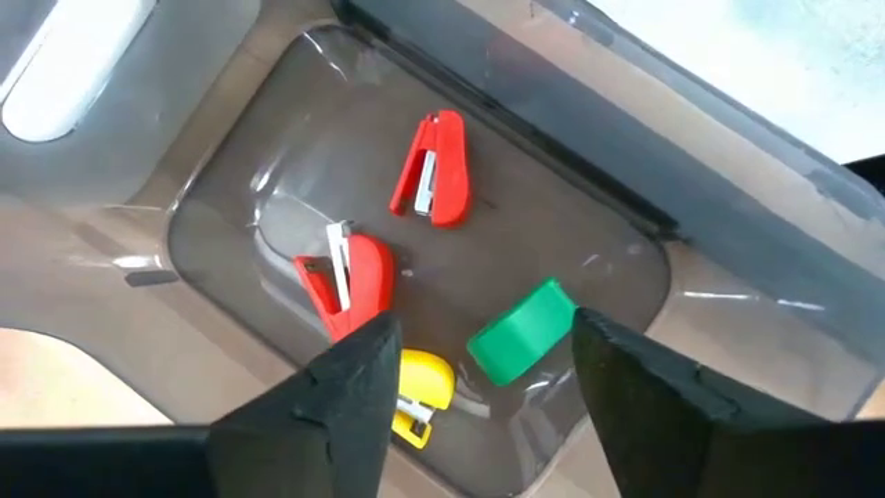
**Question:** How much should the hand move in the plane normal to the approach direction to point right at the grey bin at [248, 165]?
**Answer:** 3.6 inches left; 1.0 inches up

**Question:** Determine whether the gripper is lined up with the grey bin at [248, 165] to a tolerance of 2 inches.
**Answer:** Nope

